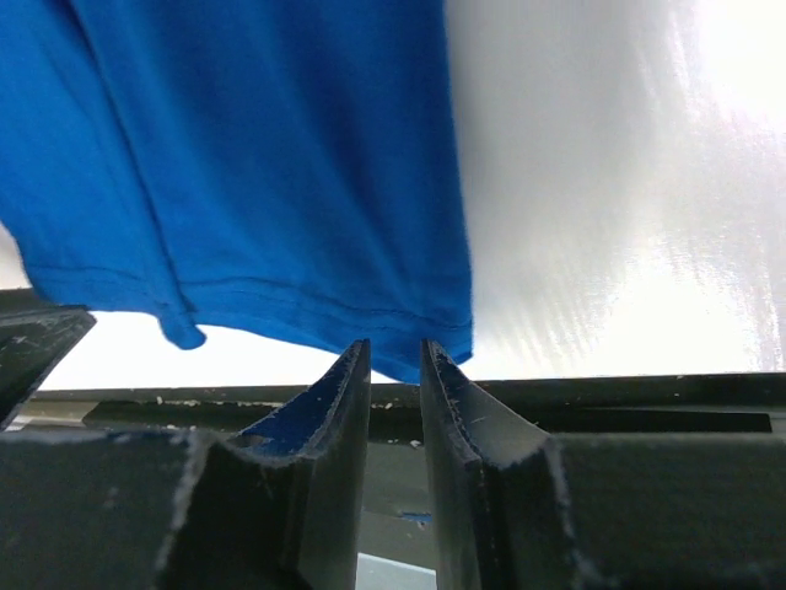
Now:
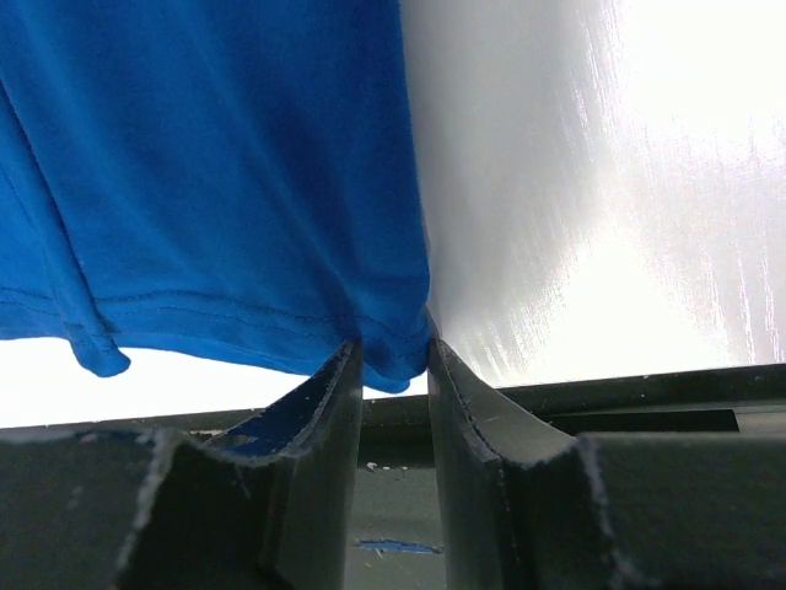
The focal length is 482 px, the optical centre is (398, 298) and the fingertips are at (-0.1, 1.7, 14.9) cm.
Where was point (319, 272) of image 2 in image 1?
[370, 268]
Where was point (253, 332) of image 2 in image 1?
[310, 318]
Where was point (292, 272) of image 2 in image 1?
[350, 266]
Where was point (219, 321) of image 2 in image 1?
[282, 306]
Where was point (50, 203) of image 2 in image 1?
[146, 199]
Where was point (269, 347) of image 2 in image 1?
[321, 333]
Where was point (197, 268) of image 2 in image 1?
[266, 259]
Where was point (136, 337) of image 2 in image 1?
[213, 316]
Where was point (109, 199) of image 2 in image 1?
[199, 200]
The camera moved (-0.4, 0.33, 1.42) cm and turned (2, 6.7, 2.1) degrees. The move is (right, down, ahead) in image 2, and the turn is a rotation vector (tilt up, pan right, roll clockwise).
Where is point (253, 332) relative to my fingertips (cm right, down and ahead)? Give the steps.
Same point in image 1: (310, 318)
Lens distortion: small
Without the rotation = (310, 318) rotated by (-2, -6.7, -2.1) degrees = (251, 340)
Shift in y = 340 − 332 = 8 px, too small to triangulate
Estimated depth ≈ 15.4 cm
Right of the camera = (x − centre x) × depth / focal length = (253 − 398) × 15.4 / 482 = -4.6 cm
Down from the camera = (y − centre y) × depth / focal length = (332 − 298) × 15.4 / 482 = 1.1 cm
Offset = (right, down, depth) − fingertips = (-4.6, 1.1, 15.4) − (-0.1, 1.7, 14.9) = (-4.5, -0.6, 0.5) cm
If I closed now, would that point be between the fingertips? maybe
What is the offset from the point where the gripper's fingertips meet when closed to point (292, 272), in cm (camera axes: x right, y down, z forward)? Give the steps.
Same point in image 1: (350, 266)
Lens distortion: small
Without the rotation = (350, 266) rotated by (-2, -6.7, -2.1) degrees = (291, 285)
Shift in y = 285 − 272 = 13 px
Pixels from centre = 285 − 298 = -13 px
Depth = (focal length × move down − pixels from centre × move ahead) / shift = (482 × 0.33 − (-13) × 1.42) / 13 = (159.06 − (-18.46)) / 13 = 177.52 / 13 = 13.7 cm
Right of the camera = (x − centre x) × depth / focal length = (292 − 398) × 13.7 / 482 = -3.0 cm
Down from the camera = (y − centre y) × depth / focal length = (272 − 298) × 13.7 / 482 = -0.7 cm
Offset = (right, down, depth) − fingertips = (-3.0, -0.7, 13.7) − (-0.1, 1.7, 14.9) = (-2.9, -2.4, -1.2) cm
If I closed now, would that point be between the fingertips? no
